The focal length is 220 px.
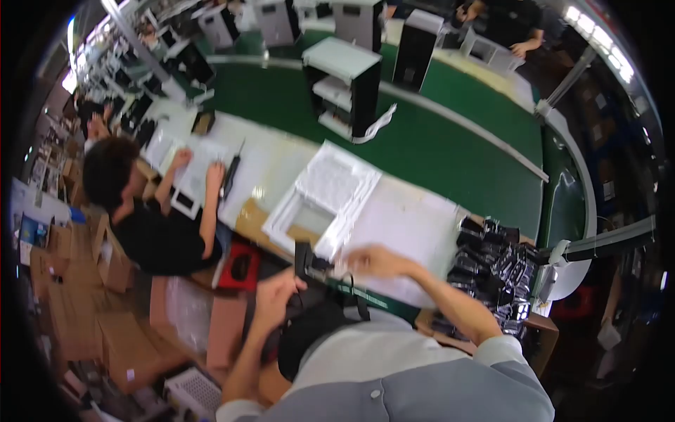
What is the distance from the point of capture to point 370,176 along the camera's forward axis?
66.6cm

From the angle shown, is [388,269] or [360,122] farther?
[360,122]

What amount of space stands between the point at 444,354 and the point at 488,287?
1.666ft

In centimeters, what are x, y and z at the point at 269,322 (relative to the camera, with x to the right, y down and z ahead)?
(-14.4, 21.0, 37.0)

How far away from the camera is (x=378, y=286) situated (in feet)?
2.248

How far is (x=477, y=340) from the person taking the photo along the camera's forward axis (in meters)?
0.319

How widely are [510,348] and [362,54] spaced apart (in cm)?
74.0

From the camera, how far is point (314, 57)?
0.504m

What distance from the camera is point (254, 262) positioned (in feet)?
4.457

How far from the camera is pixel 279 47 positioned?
1.082 meters

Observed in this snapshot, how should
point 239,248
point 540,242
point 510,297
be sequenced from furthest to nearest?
point 239,248 > point 540,242 > point 510,297

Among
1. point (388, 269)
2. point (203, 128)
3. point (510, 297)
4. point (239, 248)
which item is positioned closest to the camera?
point (388, 269)

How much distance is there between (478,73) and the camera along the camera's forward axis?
91.7 centimetres

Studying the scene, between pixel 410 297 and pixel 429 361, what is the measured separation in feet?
1.571

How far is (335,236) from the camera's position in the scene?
633 mm

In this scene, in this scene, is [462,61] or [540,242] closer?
[540,242]

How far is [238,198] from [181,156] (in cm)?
46.6

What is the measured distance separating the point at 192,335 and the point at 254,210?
1.094m

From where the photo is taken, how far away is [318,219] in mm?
745

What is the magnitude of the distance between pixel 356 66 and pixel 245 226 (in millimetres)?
633

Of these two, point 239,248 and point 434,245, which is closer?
point 434,245

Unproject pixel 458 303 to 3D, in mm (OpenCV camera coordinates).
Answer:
(227, 175, 357)

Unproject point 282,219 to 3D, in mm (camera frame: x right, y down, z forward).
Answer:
(-189, 16, 666)
